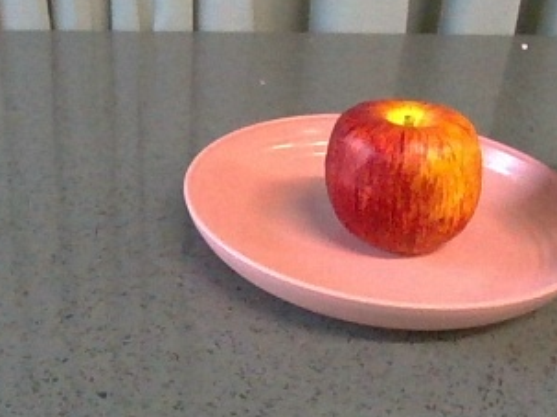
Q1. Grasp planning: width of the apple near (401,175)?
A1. 67 millimetres

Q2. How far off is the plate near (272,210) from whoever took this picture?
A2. 382 millimetres

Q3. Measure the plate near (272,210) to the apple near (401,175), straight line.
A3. 85 millimetres

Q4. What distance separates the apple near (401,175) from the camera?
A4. 312 millimetres

